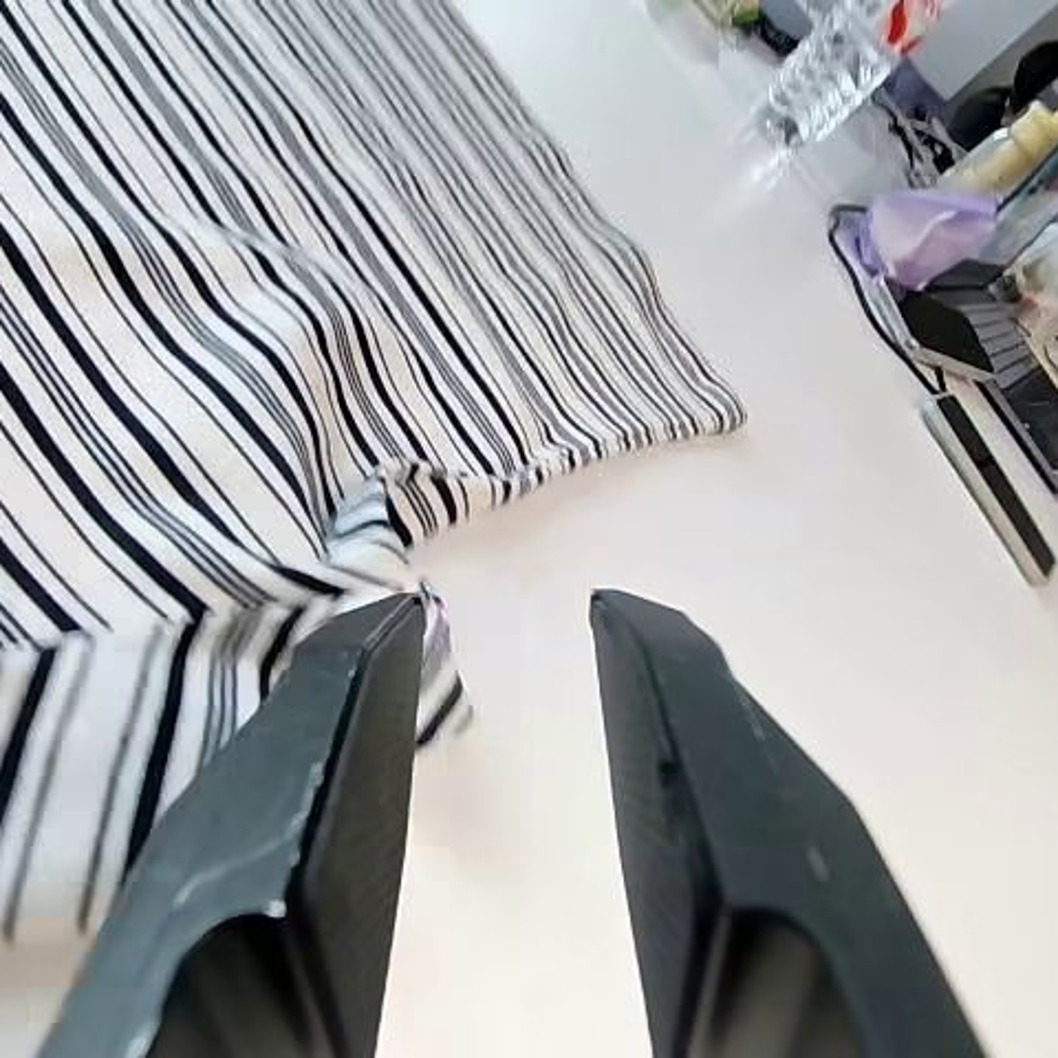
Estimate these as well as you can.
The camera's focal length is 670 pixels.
> The length of the purple pouch at [913, 236] is what? Tell me briefly.
close to 10.6 cm
> Depth estimate for the purple pouch at [913, 236], please. Tell me briefly.
About 55.9 cm.
